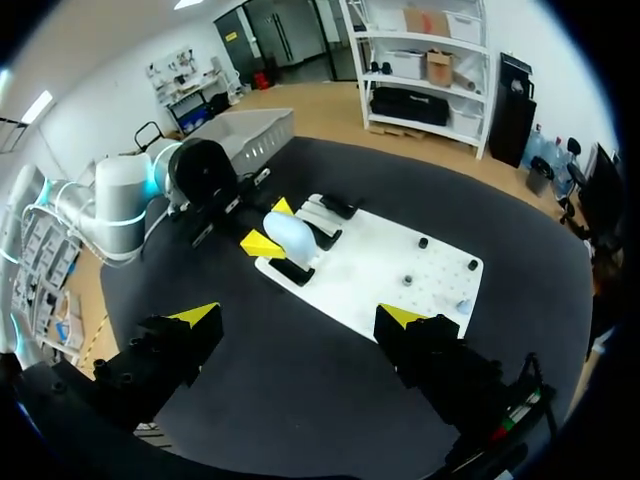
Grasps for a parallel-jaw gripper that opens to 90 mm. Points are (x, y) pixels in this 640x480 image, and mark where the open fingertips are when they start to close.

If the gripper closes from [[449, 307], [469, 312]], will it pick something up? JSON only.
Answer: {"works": true}

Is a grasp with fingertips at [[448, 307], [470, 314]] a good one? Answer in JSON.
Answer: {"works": true}

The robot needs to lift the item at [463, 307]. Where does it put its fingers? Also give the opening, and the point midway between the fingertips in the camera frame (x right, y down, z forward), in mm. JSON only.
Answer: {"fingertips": [[447, 303], [472, 317]], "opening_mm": 40, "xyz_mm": [180, 91, 188]}

